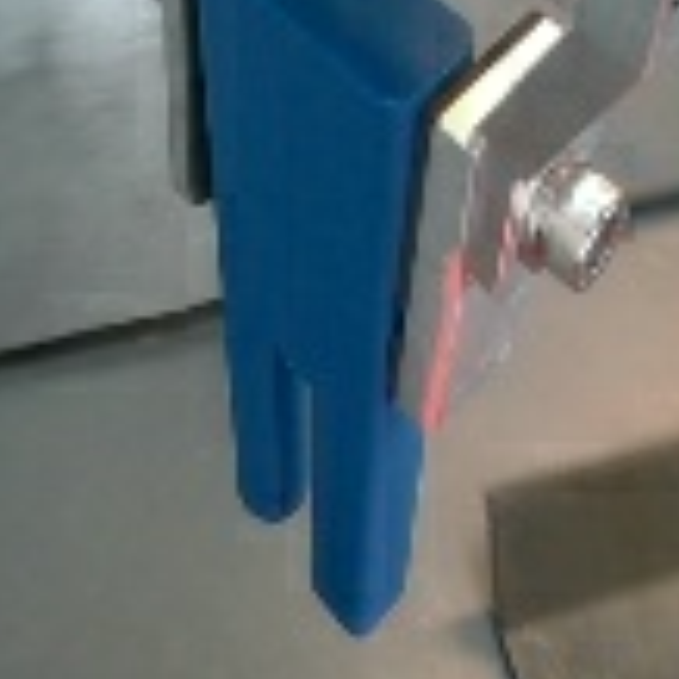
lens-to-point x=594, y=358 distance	44.0 cm
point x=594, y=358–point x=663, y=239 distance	7.2 cm
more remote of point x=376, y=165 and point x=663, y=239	Point x=663, y=239
